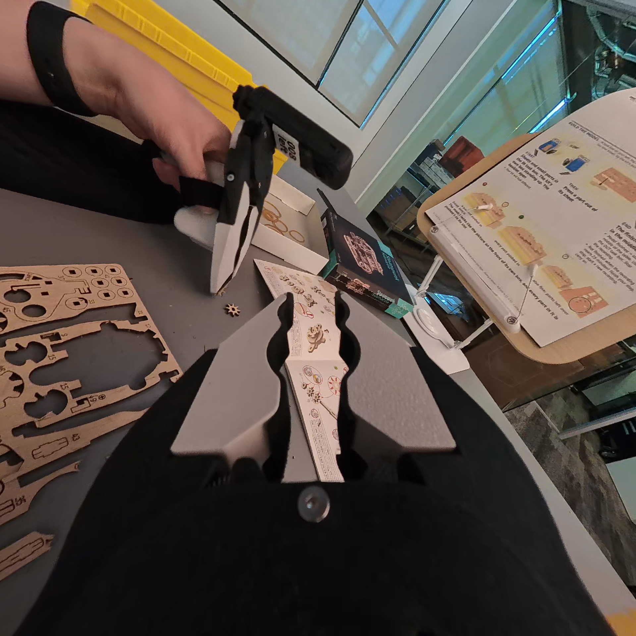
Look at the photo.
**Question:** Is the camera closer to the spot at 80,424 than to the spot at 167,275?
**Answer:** yes

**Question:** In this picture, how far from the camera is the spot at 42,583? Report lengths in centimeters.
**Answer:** 11.2 centimeters

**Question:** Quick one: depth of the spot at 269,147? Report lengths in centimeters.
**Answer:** 26.3 centimeters

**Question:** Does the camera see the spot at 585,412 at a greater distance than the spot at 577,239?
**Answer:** yes

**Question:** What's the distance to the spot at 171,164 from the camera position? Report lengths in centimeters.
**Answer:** 24.7 centimeters

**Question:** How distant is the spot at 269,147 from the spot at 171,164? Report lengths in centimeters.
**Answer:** 9.4 centimeters

